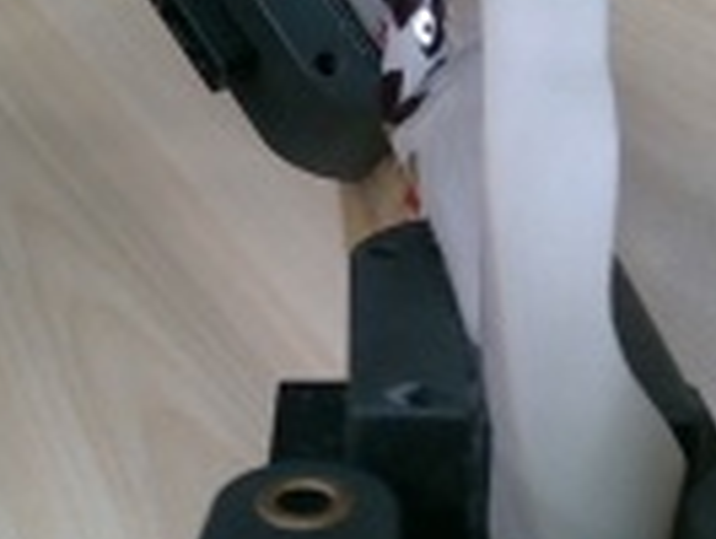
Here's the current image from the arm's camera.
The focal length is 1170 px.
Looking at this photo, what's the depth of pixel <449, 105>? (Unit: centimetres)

9.2 cm

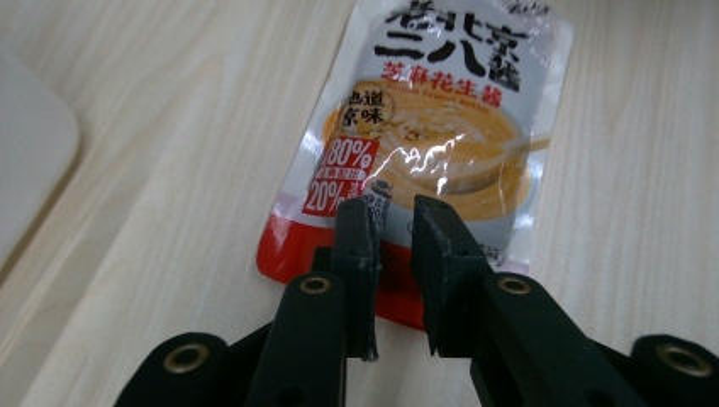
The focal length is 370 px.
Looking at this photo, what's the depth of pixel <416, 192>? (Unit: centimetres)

12.4 cm

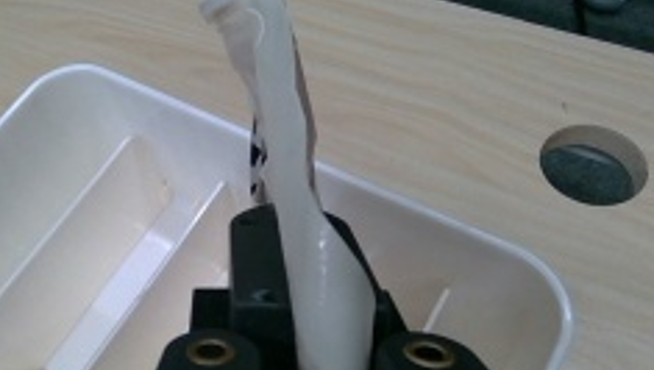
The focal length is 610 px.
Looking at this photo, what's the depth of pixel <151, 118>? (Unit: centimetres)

26.4 cm

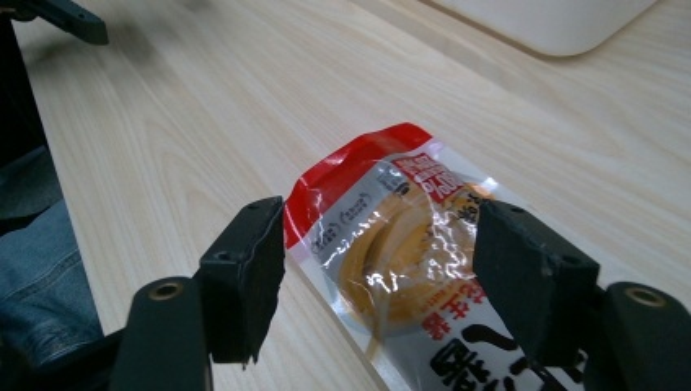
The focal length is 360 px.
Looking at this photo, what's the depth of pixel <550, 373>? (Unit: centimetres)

11.3 cm

